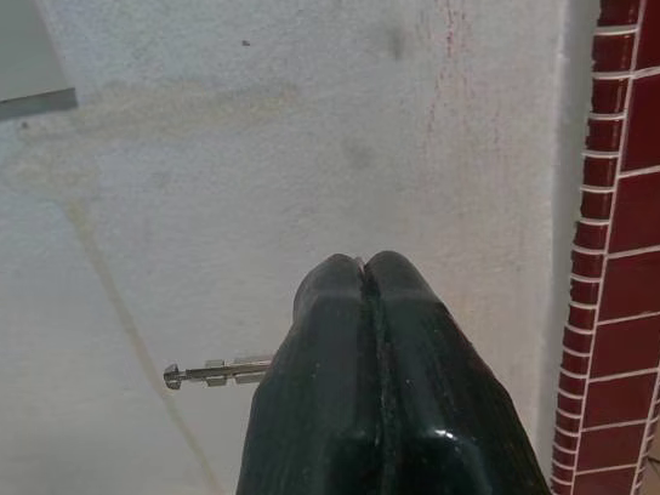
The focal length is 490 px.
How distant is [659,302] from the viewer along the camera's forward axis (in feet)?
0.934

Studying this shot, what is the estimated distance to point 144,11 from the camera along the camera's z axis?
22.9 centimetres

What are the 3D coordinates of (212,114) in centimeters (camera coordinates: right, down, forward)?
(-6.2, -7.0, 25.6)

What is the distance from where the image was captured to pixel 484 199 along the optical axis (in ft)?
0.922

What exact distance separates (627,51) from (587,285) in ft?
0.427

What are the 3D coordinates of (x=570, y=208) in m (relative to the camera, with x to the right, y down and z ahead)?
(0.138, -0.023, 0.283)

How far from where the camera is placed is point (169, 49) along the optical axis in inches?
9.38

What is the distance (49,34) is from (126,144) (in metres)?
0.062

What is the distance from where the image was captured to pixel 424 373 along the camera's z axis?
0.062m

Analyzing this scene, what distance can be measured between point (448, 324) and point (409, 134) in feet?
0.671

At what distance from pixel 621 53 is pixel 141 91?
23.3cm

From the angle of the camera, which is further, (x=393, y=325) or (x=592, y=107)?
(x=592, y=107)

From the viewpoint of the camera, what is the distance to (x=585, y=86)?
9.71 inches

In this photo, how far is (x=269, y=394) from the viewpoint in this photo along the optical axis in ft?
0.204

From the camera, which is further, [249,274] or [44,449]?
[44,449]

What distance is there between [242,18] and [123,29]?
0.059 m

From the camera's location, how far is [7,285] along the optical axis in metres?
0.319

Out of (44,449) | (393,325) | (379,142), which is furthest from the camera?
(44,449)

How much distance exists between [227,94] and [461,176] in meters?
0.134

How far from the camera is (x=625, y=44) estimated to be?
0.224 meters

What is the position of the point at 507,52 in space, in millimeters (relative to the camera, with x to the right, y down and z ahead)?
(86, -94, 238)

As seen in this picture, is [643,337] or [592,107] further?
[643,337]

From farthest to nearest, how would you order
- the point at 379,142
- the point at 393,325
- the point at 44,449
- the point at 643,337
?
the point at 44,449 > the point at 643,337 > the point at 379,142 > the point at 393,325
